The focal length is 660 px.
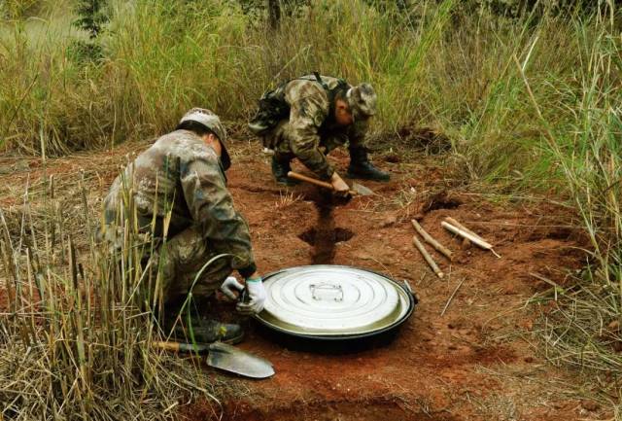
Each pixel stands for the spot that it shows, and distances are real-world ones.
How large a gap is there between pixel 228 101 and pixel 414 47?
1816mm

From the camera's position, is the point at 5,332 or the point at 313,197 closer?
the point at 5,332

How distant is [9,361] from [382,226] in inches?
104

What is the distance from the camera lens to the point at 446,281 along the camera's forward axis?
12.9ft

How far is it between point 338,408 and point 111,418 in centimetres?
96

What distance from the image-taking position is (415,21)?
21.4ft

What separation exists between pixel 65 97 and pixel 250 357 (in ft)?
12.3

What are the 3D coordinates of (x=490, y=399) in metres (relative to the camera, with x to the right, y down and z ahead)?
(0.80, 0.84, 2.94)

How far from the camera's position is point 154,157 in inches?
120

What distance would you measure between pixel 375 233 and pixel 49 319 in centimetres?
240

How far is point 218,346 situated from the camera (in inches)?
121

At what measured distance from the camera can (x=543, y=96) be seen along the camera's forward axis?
15.4 feet

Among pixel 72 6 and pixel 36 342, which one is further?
pixel 72 6

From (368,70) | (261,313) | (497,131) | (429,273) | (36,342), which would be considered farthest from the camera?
(368,70)

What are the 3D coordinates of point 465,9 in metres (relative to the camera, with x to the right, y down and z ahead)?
(1.59, -2.07, 6.83)

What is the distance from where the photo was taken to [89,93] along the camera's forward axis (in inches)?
237

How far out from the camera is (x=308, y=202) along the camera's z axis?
197 inches

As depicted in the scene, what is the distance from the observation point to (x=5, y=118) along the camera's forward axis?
18.0 feet

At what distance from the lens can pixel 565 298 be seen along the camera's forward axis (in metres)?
3.57

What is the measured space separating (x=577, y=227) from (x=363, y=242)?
1.34 m

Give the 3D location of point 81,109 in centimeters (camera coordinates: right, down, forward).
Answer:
(-206, -91, 595)

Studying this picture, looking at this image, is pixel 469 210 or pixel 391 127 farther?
pixel 391 127

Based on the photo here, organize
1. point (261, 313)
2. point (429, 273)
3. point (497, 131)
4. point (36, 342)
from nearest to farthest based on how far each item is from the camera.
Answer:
point (36, 342)
point (261, 313)
point (429, 273)
point (497, 131)
